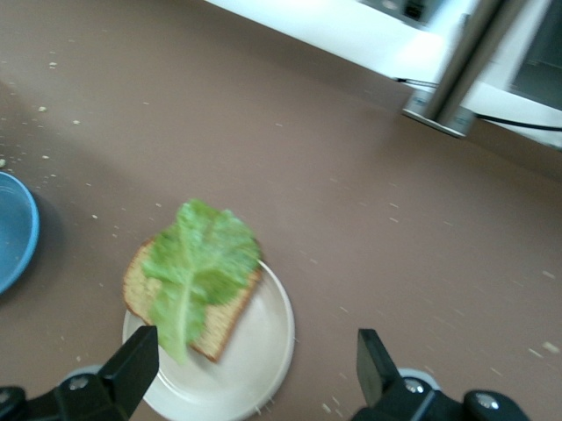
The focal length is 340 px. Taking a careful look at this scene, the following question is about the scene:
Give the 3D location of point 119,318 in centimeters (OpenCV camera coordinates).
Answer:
(-20.7, 13.6, 42.8)

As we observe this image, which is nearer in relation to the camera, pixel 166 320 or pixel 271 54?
pixel 166 320

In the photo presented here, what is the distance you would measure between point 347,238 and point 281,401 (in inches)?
7.95

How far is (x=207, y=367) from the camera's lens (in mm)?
392

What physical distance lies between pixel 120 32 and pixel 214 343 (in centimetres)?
52.5

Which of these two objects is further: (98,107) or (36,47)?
(36,47)

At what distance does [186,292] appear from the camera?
1.277 ft

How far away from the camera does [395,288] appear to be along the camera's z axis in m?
0.398

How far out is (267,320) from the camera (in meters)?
0.398

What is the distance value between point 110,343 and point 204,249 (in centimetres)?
17.4

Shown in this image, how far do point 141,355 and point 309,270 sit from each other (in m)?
0.297

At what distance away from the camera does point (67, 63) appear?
1.842ft

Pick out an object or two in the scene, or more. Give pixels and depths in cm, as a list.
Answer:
- bread [230,310]: 38.8 cm
- plate [264,352]: 38.7 cm
- lettuce [198,264]: 39.2 cm

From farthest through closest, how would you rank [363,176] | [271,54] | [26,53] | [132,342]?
[26,53] → [271,54] → [363,176] → [132,342]

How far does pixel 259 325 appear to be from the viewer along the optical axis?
0.398 meters

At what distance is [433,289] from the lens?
392 mm

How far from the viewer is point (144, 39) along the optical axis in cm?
55.4

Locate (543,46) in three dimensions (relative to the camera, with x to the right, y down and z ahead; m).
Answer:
(0.358, -0.227, 0.463)
